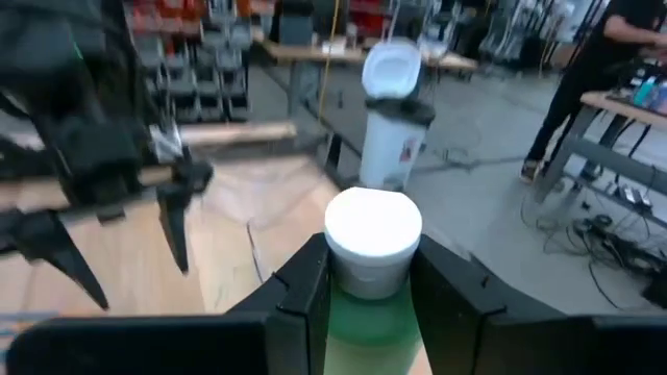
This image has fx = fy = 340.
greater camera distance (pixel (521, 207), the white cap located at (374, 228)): Pixel (521, 207)
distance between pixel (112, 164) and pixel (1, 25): 0.111 m
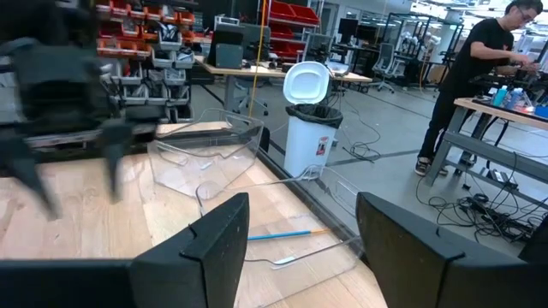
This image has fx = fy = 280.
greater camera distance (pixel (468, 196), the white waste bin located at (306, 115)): Pixel (468, 196)
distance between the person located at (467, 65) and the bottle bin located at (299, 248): 2.549 m
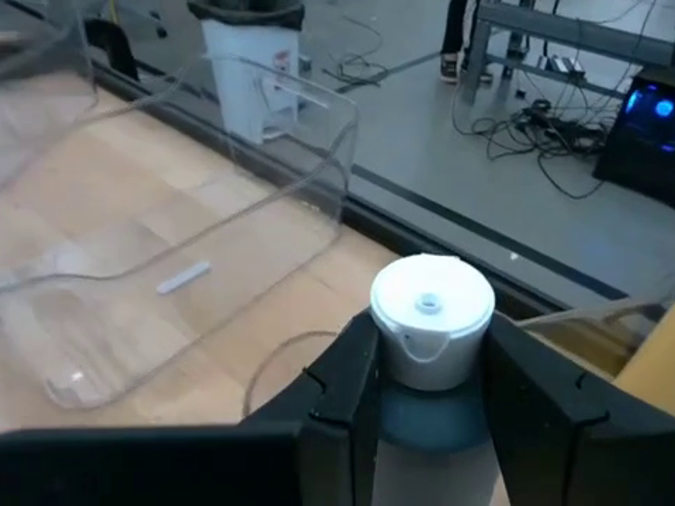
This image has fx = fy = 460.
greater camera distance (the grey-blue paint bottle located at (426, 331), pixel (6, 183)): Pixel (6, 183)
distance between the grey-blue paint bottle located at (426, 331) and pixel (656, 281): 1.811 m
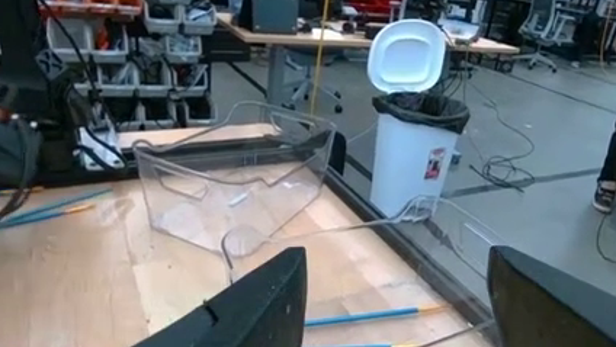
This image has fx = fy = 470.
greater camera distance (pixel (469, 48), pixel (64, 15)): Pixel (469, 48)
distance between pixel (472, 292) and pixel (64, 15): 2.125 m
